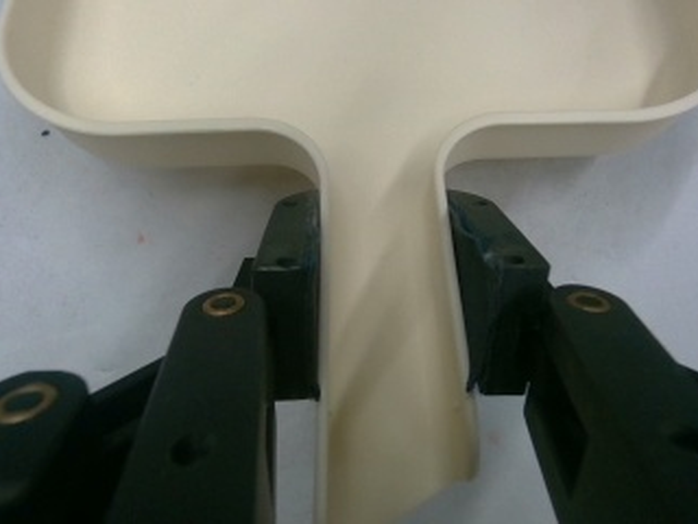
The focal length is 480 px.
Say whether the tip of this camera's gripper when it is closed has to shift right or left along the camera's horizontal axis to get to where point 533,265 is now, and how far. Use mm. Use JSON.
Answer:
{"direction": "right", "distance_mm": 23}

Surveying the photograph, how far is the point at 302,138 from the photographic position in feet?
0.316

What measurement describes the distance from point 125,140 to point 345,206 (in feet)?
0.155

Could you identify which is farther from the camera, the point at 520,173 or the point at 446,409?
the point at 520,173

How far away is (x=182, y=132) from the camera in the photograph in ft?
0.299

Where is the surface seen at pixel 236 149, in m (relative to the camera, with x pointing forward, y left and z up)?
(0.101, 0.024, 0.024)

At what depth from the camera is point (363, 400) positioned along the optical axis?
3.76 inches

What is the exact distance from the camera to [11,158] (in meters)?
0.140

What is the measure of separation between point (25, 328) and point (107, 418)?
8.9 cm

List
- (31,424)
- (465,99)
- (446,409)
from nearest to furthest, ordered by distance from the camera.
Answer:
(31,424)
(446,409)
(465,99)

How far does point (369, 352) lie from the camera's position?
0.099 meters

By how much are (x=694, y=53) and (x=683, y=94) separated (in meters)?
0.014

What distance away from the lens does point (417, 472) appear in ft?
0.304

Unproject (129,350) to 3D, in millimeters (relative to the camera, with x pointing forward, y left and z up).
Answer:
(131, 60, -24)

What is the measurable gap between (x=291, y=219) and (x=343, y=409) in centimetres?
3.9

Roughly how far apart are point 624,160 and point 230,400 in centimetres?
13.5

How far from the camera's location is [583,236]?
0.443 ft

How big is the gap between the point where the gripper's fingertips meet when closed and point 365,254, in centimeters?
0.4

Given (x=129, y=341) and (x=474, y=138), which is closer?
(x=474, y=138)

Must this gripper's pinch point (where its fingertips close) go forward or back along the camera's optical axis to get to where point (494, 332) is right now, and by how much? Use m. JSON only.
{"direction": "back", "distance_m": 0.031}

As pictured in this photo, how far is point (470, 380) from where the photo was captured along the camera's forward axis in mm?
87

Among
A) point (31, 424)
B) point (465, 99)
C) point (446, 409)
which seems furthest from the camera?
point (465, 99)

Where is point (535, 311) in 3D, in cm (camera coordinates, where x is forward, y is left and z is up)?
(7.5, -3.0, -0.8)

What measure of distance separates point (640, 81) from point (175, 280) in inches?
5.29

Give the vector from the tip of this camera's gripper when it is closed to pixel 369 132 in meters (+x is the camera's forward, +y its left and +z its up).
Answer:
(0.009, 0.001, 0.027)

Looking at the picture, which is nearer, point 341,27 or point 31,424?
point 31,424

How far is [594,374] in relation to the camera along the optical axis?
0.058 m
